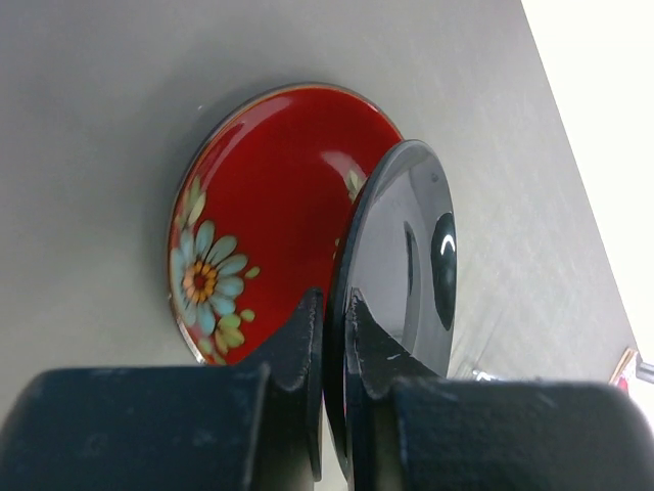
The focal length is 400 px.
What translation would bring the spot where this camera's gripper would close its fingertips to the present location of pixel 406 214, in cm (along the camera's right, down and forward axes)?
(3.6, -3.5, 4.9)

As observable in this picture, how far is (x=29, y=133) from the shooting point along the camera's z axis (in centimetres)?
13.8

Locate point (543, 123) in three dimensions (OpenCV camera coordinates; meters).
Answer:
(0.198, -0.115, 0.371)

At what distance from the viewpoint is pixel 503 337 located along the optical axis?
1.294ft

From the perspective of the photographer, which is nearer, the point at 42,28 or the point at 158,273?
the point at 42,28

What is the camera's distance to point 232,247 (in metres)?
0.187

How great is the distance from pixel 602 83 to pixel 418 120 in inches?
8.07

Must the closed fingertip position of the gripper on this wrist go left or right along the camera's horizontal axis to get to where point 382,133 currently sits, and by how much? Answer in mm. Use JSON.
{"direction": "right", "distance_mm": 27}

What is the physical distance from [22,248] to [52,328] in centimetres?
3.3

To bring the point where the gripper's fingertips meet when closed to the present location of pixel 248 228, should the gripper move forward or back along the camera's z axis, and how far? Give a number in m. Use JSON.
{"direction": "forward", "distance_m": 0.043}

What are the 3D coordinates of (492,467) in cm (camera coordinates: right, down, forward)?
(1.2, 1.6, 2.9)

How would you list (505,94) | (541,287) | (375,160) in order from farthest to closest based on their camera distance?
(541,287)
(505,94)
(375,160)

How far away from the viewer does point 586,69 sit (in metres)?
0.339

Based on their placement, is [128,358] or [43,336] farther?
[128,358]

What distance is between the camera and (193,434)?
0.031 metres

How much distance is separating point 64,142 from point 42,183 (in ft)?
0.055

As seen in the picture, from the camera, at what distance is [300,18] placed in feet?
0.642

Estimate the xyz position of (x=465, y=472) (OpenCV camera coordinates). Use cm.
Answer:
(1.0, 1.7, 2.9)

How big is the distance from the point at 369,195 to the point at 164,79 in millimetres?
99

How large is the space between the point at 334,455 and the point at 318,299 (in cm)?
18.5

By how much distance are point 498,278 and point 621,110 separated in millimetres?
188

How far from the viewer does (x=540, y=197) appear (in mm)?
393

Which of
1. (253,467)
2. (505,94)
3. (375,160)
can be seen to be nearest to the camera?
(253,467)

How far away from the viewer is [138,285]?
6.67 inches

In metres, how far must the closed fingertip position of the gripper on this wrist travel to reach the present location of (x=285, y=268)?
0.066

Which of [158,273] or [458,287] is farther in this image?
[458,287]

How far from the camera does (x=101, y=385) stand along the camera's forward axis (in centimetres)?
3.4
